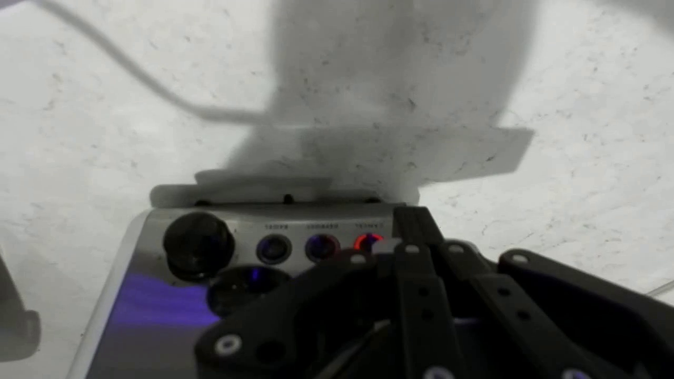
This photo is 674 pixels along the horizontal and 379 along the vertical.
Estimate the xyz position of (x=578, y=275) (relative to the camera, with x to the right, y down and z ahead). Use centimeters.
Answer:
(6.9, 2.5, 11.2)

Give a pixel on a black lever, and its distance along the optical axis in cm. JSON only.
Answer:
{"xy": [245, 288], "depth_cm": 16.5}

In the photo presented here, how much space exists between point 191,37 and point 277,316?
0.371ft

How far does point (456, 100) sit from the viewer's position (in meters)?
0.176

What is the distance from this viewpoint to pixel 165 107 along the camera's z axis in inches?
6.83

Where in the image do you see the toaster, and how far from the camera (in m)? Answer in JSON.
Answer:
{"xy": [152, 336], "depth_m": 0.151}

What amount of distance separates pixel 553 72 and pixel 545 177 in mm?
72

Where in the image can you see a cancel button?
[367, 240]

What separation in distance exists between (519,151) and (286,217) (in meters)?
0.125

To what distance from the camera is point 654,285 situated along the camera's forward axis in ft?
1.058

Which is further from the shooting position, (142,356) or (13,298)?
(13,298)

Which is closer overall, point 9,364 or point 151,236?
point 151,236

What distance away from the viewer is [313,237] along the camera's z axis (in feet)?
0.591

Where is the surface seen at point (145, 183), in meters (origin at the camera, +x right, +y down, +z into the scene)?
(-0.107, -0.003, 0.212)

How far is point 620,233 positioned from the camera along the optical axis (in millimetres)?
262

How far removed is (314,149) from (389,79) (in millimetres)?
53

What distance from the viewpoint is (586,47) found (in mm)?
157

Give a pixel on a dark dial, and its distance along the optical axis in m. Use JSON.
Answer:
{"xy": [197, 245], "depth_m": 0.162}

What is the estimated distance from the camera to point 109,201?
0.733ft

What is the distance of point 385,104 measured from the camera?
17.6cm
